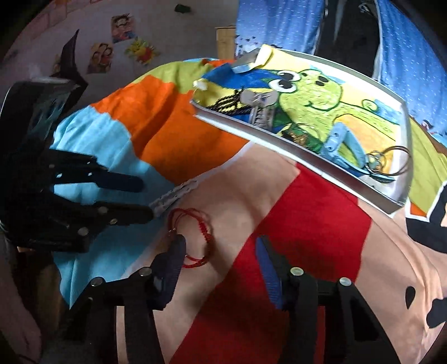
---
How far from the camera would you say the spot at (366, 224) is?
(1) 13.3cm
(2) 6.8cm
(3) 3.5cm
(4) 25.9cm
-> 1
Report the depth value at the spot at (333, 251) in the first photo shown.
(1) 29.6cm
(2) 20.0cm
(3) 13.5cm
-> 3
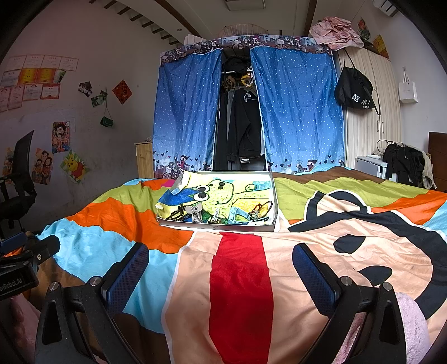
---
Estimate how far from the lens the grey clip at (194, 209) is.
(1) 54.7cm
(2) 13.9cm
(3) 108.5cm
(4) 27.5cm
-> 1
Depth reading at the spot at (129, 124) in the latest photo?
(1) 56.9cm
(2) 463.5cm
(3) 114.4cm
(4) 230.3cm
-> 4
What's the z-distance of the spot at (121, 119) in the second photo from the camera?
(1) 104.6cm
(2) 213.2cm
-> 2
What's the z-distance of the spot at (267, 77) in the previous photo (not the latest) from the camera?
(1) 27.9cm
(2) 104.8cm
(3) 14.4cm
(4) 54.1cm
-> 1
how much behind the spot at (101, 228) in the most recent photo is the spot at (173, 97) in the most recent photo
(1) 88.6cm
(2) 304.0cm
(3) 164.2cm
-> 1
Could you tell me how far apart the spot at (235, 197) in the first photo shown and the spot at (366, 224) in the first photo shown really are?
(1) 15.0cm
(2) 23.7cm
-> 1
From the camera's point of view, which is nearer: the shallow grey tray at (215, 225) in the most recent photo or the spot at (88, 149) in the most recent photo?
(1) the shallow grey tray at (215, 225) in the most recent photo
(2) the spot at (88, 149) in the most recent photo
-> 1
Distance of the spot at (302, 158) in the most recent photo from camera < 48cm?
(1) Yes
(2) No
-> 2
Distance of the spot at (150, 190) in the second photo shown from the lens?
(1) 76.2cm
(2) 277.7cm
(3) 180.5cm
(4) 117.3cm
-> 1
